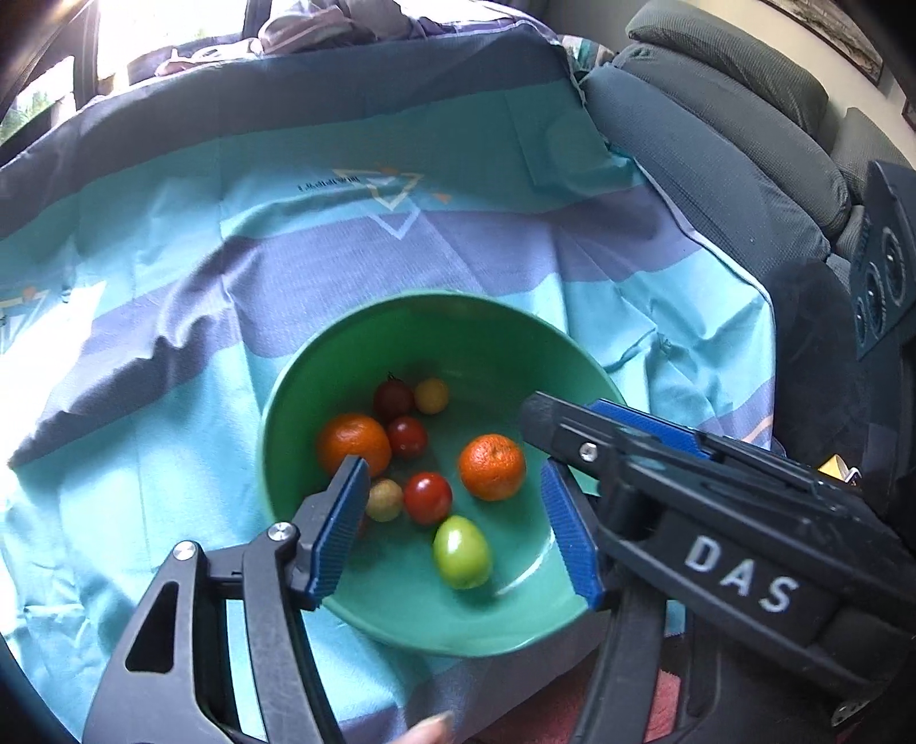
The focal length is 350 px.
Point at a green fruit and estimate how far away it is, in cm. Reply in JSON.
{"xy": [461, 550], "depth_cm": 17.3}
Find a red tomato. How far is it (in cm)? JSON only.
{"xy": [426, 498], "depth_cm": 19.1}
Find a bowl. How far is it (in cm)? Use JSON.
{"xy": [298, 366], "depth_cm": 17.3}
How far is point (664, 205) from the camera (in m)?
0.49
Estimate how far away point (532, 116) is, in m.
0.47
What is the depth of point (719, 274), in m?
0.41
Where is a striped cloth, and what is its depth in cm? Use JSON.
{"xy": [171, 274], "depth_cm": 26.7}
